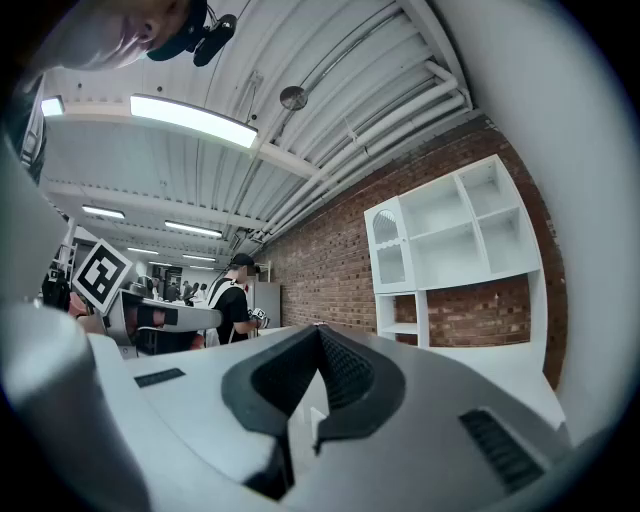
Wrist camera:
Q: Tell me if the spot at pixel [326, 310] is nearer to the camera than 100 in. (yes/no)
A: yes
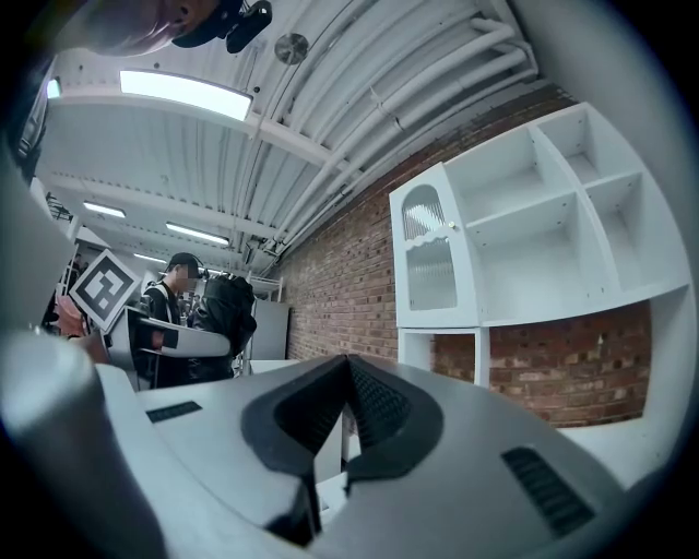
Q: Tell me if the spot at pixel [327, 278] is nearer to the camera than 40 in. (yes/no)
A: no
